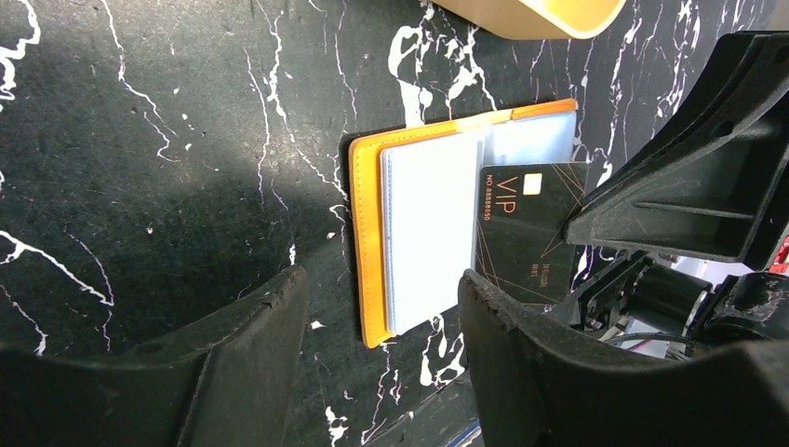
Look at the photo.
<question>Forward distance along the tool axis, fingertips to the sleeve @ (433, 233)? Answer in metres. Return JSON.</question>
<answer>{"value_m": 0.039}</answer>
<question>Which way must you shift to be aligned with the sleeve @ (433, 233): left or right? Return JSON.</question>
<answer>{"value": "right"}</answer>
